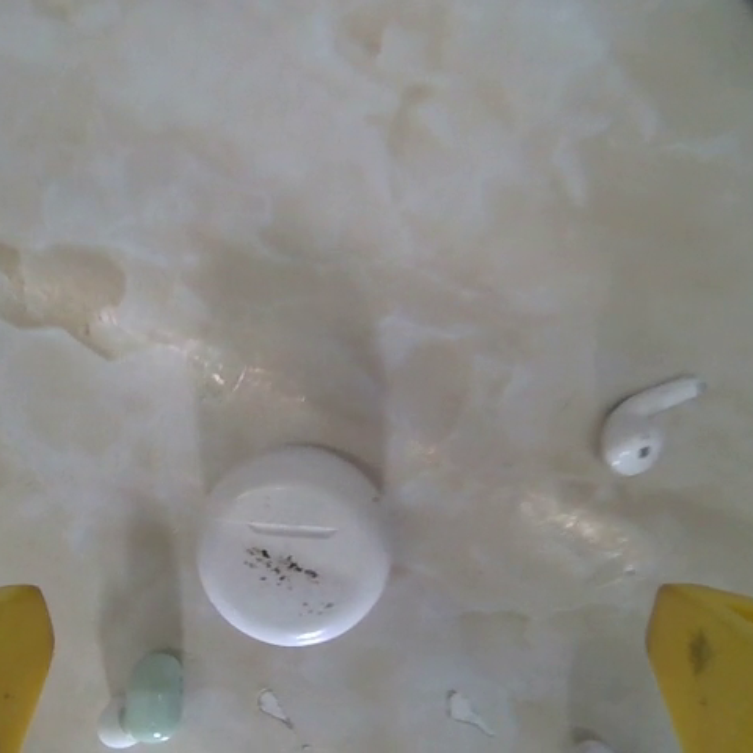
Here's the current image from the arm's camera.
If the arm picks up the white stemmed earbud at pixel [645, 427] and sets it down on the white round disc, is its sideways motion in the image rightward? Return JSON.

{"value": "no"}

To push the white stemmed earbud at pixel [645, 427] closer to the mint-green earbud at pixel [154, 695], which way in the camera image should the gripper shove it, right or left? Return JSON.

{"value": "left"}

If the mint-green earbud at pixel [154, 695] were pushed directly toward the centre of the photo, which way would it move in the image, right or left? Return JSON.

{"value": "right"}

